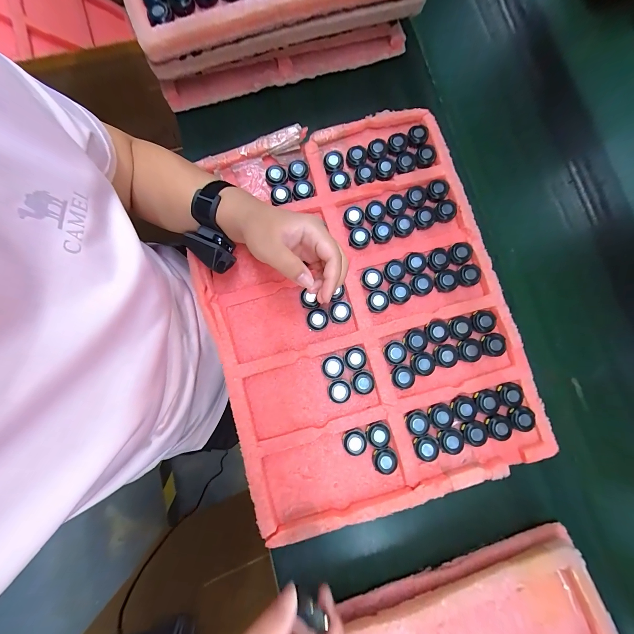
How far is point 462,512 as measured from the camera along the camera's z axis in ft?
1.15

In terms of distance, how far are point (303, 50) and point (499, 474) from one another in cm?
63.6

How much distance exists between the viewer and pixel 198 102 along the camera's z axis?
1.384ft

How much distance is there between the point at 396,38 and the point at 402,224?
0.32 meters

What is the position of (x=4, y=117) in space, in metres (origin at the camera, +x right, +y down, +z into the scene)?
(-0.207, -0.132, 0.178)

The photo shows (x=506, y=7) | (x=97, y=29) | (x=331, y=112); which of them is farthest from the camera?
(x=97, y=29)

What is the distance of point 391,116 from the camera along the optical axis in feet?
1.29

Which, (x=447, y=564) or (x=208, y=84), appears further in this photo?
(x=208, y=84)

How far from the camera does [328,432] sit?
333mm

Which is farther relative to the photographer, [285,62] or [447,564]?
[285,62]

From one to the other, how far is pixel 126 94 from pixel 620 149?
1.17 meters

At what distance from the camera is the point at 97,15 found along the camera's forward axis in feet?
2.29

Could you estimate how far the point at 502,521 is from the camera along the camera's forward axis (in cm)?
34.0

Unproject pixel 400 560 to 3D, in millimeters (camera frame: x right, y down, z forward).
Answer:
(106, 306, 339)

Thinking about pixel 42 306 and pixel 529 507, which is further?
pixel 529 507

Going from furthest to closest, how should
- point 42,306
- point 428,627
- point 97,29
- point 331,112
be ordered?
point 97,29 → point 331,112 → point 428,627 → point 42,306

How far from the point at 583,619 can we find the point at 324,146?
64.6 centimetres

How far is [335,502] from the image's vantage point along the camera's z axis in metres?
0.33

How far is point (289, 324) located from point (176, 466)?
1011 mm

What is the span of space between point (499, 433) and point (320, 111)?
566 millimetres

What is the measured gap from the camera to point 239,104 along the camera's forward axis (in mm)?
433

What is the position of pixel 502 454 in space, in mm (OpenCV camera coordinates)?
(231, 171, 335)

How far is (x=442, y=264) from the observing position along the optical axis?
360 mm
